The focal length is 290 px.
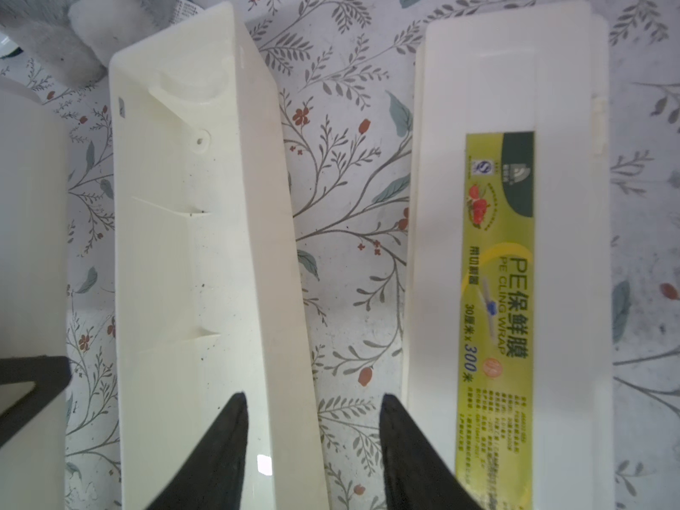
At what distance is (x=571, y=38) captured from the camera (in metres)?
0.147

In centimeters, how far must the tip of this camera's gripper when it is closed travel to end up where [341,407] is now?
9.4

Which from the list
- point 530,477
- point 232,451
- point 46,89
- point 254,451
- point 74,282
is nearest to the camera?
point 232,451

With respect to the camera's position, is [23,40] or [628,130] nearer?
[628,130]

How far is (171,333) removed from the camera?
7.05 inches

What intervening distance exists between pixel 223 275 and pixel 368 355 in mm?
115

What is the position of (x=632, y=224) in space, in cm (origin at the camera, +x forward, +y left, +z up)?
(16.3, -15.0, 1.5)

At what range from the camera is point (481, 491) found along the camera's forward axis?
0.134 meters

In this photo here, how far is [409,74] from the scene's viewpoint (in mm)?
193

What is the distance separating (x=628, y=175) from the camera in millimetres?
165

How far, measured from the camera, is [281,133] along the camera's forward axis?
0.202 meters

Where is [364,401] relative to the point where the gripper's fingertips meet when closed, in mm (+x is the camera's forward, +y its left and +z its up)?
(82, -23, -34)

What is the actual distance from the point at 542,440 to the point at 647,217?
0.119 m

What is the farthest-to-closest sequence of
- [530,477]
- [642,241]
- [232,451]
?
[642,241] → [530,477] → [232,451]

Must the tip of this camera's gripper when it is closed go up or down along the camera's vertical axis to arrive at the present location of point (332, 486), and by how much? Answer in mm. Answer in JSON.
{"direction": "down", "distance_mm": 83}

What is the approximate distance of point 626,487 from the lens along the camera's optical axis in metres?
0.152

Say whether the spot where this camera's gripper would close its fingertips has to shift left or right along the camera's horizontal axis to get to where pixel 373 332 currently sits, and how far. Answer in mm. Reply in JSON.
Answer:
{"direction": "right", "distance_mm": 29}

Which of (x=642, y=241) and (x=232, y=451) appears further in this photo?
(x=642, y=241)

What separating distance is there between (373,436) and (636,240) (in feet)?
0.561

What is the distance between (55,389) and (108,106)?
0.238 meters

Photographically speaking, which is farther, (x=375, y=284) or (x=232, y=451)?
(x=375, y=284)

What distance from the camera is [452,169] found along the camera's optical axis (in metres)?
0.150

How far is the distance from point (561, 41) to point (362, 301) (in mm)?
159

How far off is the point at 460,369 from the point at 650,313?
10.2cm

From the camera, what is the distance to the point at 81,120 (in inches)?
9.91

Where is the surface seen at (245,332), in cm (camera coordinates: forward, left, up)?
(19.7, 6.8, -5.1)

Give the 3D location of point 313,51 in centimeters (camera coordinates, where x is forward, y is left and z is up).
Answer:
(21.0, 2.1, 14.2)
